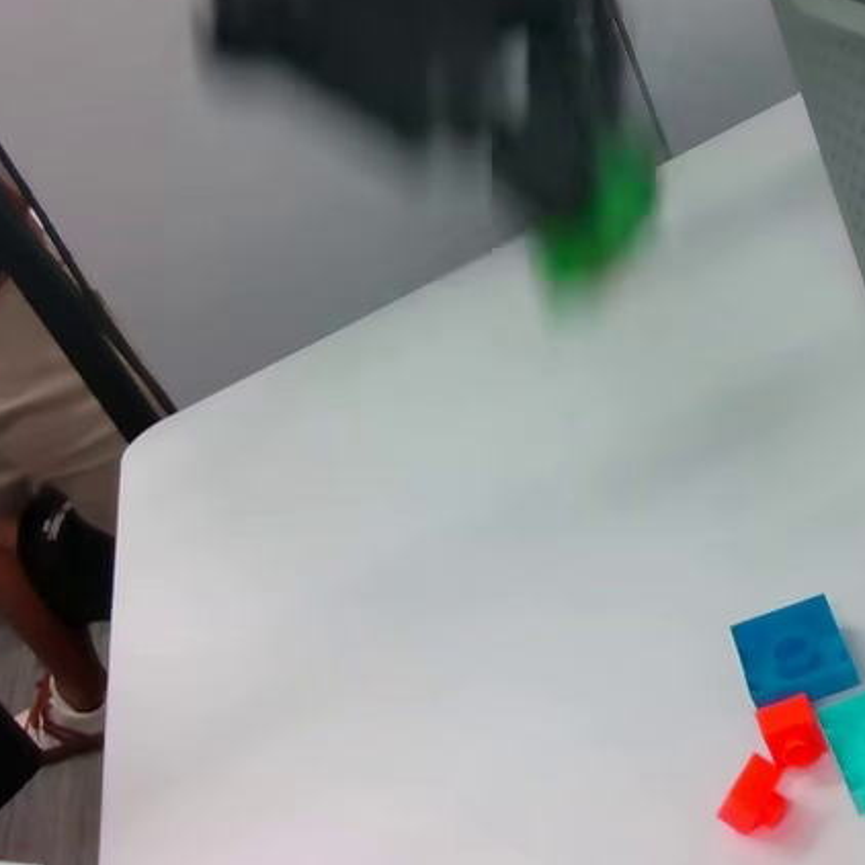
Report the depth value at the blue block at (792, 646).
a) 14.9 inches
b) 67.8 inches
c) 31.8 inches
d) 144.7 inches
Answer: a
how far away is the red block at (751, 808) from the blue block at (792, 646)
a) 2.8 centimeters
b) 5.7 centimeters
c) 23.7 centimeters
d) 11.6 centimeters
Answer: b
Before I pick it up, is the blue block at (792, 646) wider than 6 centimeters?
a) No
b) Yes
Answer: a
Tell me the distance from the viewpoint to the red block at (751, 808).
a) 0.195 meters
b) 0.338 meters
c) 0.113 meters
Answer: b
